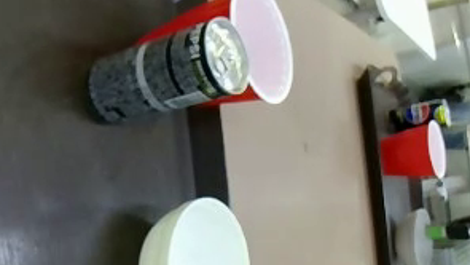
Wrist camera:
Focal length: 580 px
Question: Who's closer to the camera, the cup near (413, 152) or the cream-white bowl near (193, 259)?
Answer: Depth-wise, of the cup near (413, 152) and the cream-white bowl near (193, 259), the nearer is the cream-white bowl.

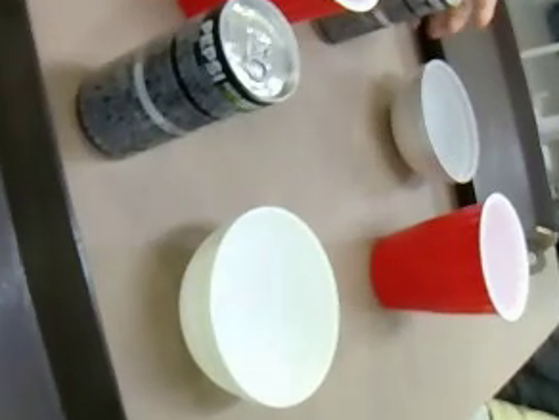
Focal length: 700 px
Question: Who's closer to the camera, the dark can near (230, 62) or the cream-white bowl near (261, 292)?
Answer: Depth-wise, of the dark can near (230, 62) and the cream-white bowl near (261, 292), the nearer is the dark can.

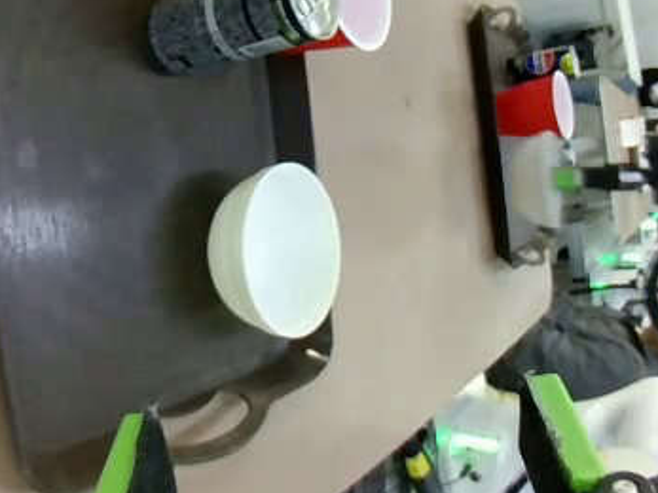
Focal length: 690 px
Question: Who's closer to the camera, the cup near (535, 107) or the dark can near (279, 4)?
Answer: Depth-wise, of the cup near (535, 107) and the dark can near (279, 4), the nearer is the dark can.

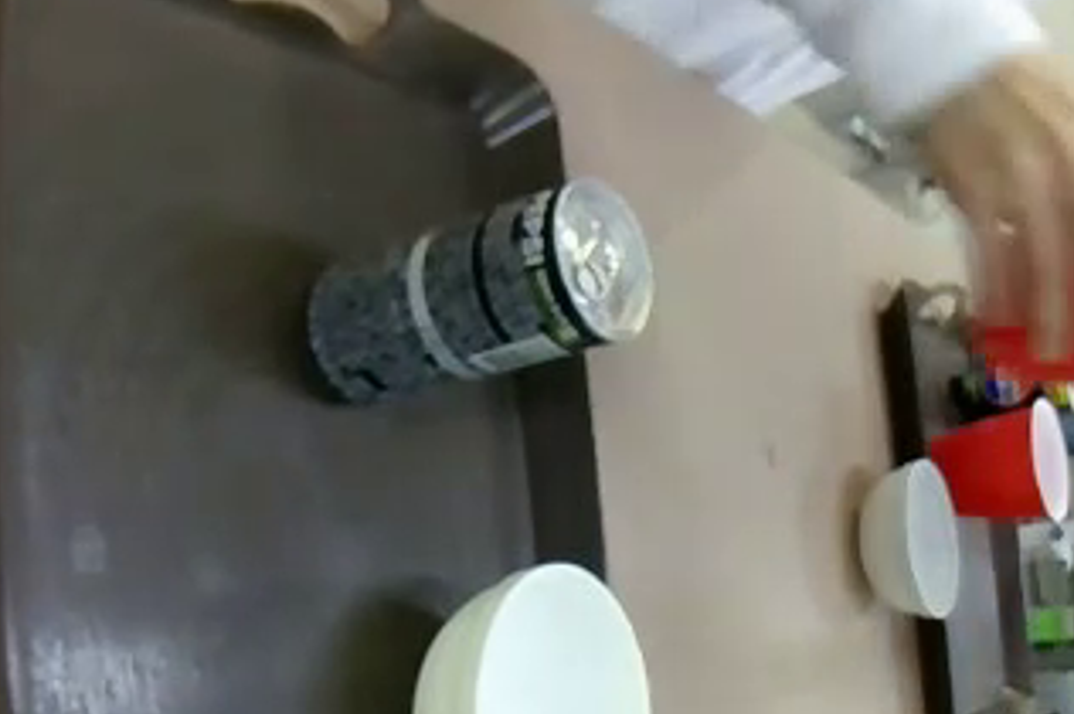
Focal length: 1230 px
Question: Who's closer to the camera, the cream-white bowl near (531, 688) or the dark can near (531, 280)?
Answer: Depth-wise, of the cream-white bowl near (531, 688) and the dark can near (531, 280), the nearer is the dark can.

